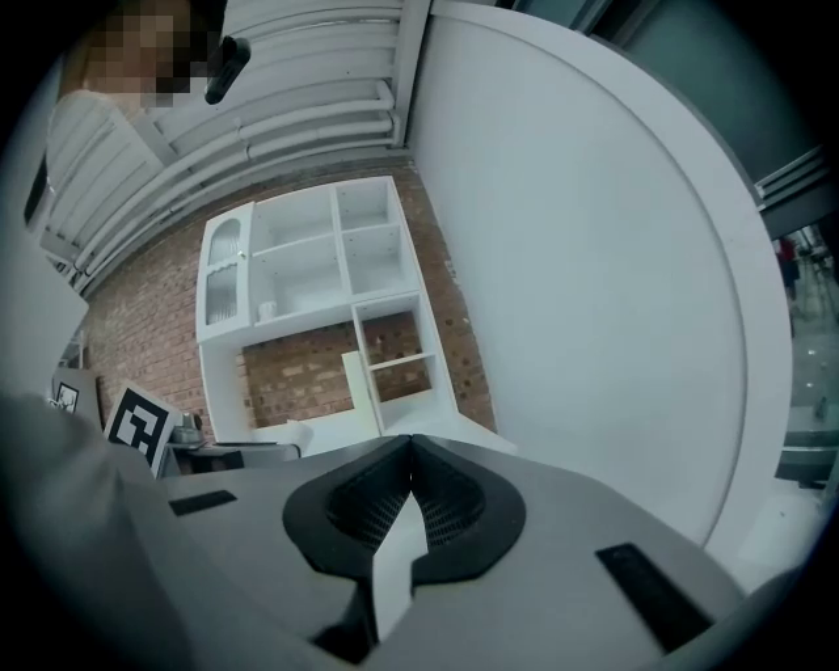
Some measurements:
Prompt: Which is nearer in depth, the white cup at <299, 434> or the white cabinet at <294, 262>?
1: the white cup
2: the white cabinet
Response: 1

